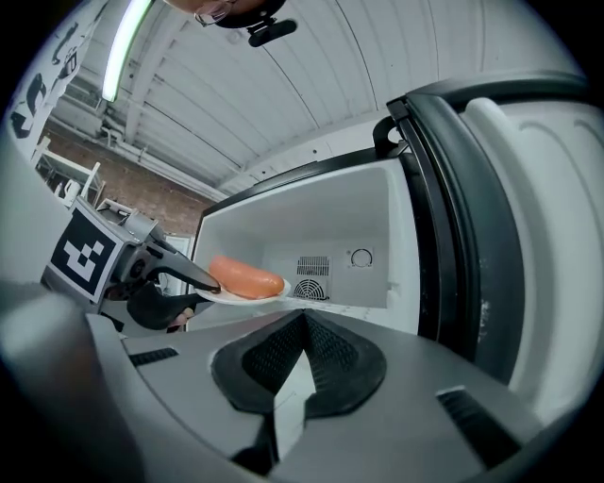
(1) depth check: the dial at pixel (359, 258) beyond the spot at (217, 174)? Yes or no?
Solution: No.
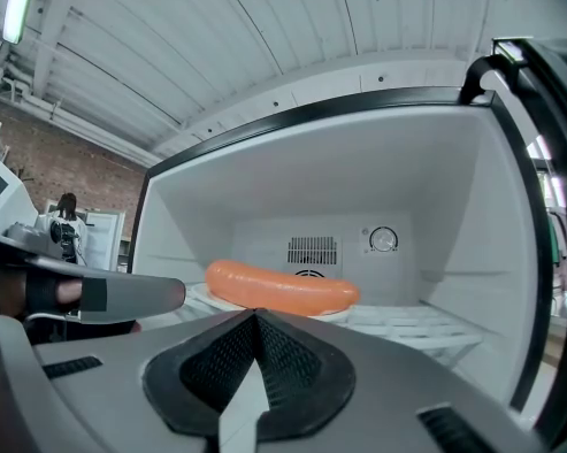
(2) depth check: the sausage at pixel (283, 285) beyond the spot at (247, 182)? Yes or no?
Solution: No.
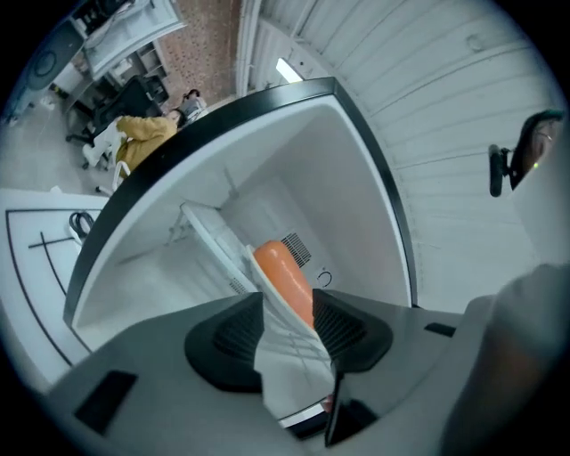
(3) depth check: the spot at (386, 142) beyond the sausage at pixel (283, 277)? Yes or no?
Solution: Yes.
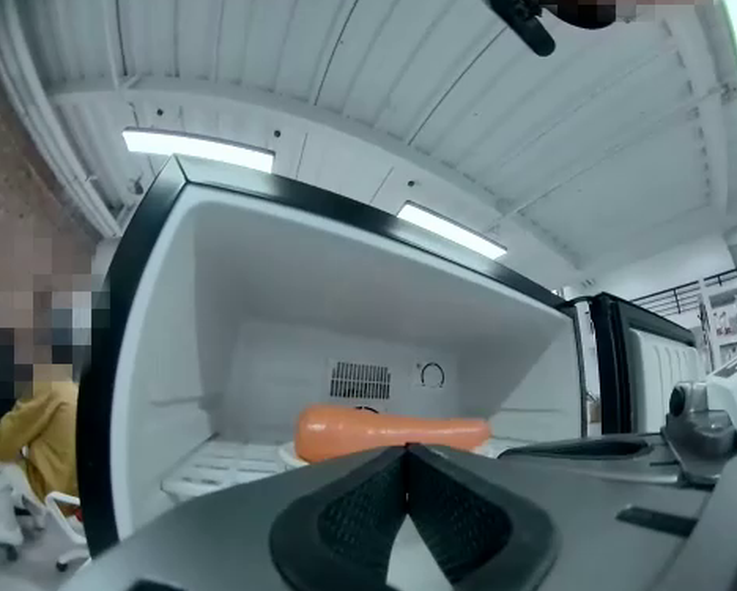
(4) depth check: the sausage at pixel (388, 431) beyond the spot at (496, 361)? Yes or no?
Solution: No.
